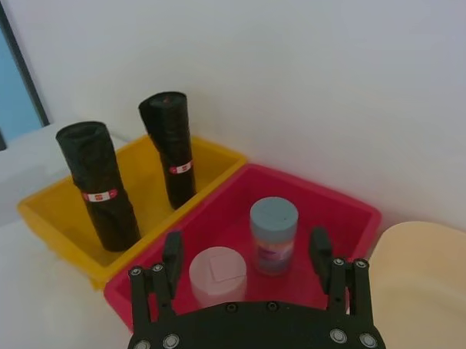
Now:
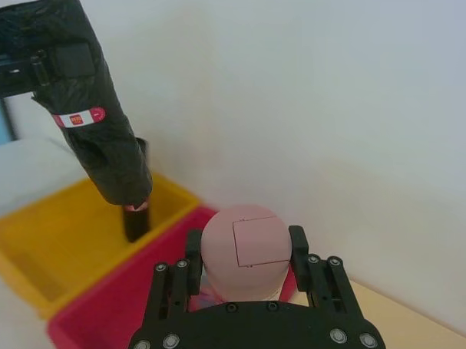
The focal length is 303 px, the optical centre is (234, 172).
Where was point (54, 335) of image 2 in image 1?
[112, 300]
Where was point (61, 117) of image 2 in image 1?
moved
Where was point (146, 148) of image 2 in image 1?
[184, 100]
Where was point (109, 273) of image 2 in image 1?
[161, 235]
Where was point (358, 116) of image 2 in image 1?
[449, 9]
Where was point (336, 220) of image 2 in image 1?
[416, 154]
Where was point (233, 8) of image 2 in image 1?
out of view
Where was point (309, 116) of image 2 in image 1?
[378, 25]
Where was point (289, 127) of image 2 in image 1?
[352, 47]
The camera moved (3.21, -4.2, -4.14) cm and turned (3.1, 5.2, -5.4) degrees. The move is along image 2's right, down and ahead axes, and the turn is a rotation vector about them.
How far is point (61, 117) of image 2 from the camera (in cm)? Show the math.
Same point in image 1: it moved, so can't triangulate
Depth by eye ≈ 19.7 cm
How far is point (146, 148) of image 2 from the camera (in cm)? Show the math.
Same point in image 1: (184, 100)
Lens distortion: small
Without the rotation = (184, 100) rotated by (-3.1, -5.2, 5.4) degrees = (162, 110)
Disparity in y = 110 − 148 = -38 px
Pixels from centre = 110 − 172 = -62 px
Depth = (focal length × move down − pixels from centre × move ahead) / disparity = (303 × (-4.2) − (-62) × (-4.14)) / (-38) = (-1272.6 − 256.68) / (-38) = -1529.28 / (-38) = 40.2 cm
